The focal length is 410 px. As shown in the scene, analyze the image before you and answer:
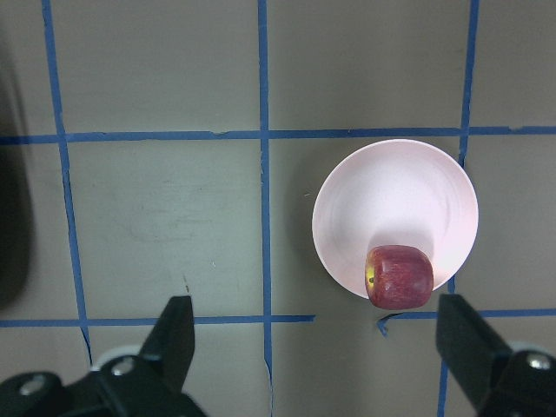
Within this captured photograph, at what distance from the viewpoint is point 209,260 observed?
0.505 meters

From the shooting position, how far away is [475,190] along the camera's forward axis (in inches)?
19.46

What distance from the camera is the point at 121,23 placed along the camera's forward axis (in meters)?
0.446

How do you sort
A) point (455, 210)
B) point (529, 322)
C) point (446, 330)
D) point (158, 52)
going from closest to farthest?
1. point (446, 330)
2. point (158, 52)
3. point (455, 210)
4. point (529, 322)

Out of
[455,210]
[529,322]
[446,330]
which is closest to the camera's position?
[446,330]

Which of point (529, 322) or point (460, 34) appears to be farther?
point (529, 322)

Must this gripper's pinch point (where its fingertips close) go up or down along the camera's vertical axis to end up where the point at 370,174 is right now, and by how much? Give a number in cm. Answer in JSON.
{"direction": "up", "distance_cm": 7.7}

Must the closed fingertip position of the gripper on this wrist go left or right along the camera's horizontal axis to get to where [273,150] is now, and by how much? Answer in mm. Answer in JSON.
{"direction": "left", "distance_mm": 26}

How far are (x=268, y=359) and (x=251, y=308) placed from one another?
7.5 cm

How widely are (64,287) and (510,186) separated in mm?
565

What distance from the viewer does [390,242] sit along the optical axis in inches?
19.68

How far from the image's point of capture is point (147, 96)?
46.3 cm

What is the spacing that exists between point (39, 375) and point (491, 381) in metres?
0.112

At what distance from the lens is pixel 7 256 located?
1.634 feet

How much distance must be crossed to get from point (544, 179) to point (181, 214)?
443 mm

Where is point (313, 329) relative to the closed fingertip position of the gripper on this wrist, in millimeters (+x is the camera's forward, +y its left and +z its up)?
(369, -25, -121)

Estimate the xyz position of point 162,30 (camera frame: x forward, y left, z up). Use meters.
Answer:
(0.448, 0.136, 0.195)

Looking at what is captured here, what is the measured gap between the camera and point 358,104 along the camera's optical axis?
0.470m

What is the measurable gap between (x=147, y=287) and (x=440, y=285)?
1.181 feet

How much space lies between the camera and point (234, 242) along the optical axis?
19.73 inches

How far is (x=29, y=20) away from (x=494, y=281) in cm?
63.0

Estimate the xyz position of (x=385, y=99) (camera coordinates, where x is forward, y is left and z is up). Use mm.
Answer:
(469, -115, 124)

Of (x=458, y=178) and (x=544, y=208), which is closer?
(x=458, y=178)

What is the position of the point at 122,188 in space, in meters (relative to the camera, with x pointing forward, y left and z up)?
(0.484, 0.193, 0.021)

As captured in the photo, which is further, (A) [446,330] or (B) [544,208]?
(B) [544,208]

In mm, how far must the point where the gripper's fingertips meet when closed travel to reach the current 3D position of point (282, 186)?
335

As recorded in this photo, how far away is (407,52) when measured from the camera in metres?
0.459
